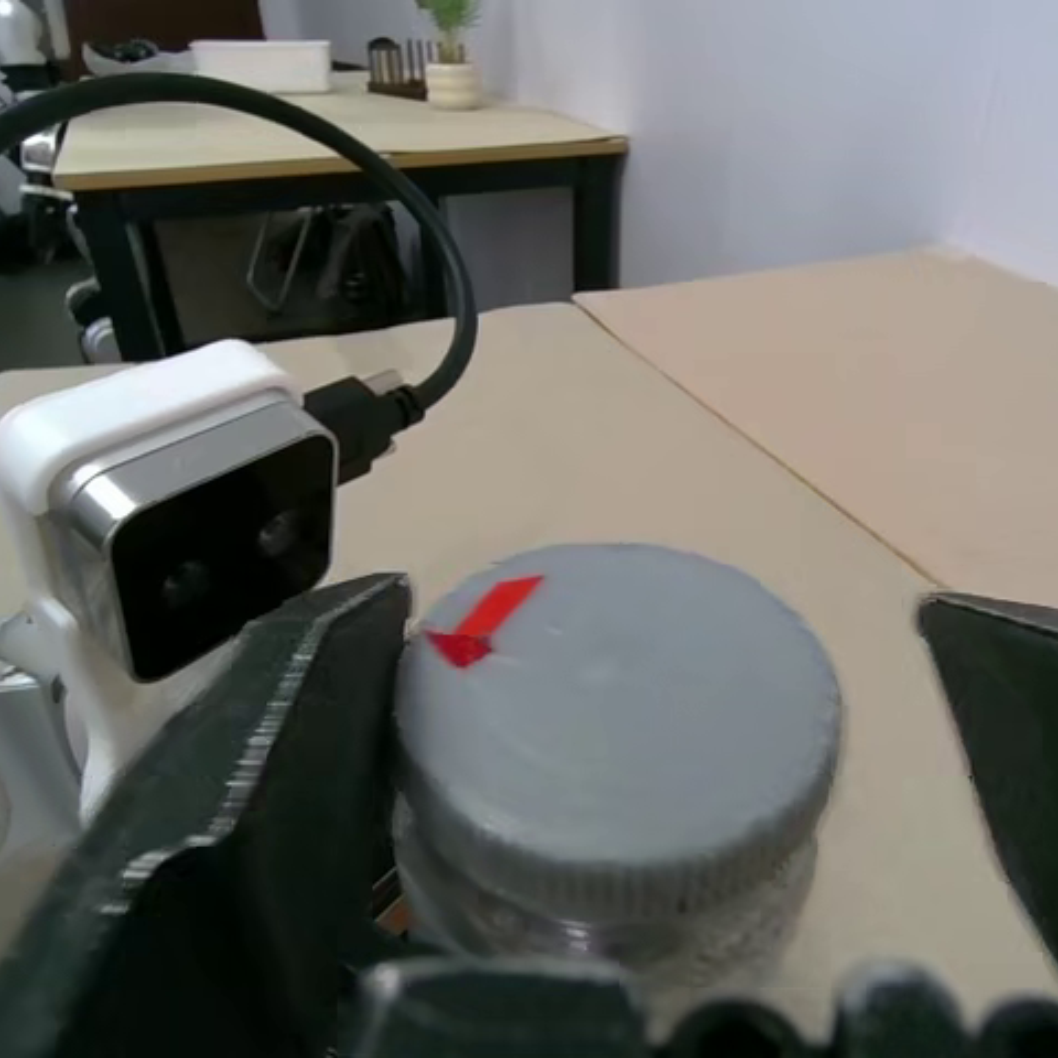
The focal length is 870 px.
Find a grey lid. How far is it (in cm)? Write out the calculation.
Location: (631, 761)
Edge pixels: (400, 731), (838, 731)
Apparent span = 838 - 400 = 438 px
Physical span: about 4.2 cm
Distance = focal length * physical span / apparent span = 870 * 4.2 / 438 = 8.3 cm
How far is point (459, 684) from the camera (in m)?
0.087
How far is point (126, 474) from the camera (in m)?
0.124
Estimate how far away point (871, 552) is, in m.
0.405
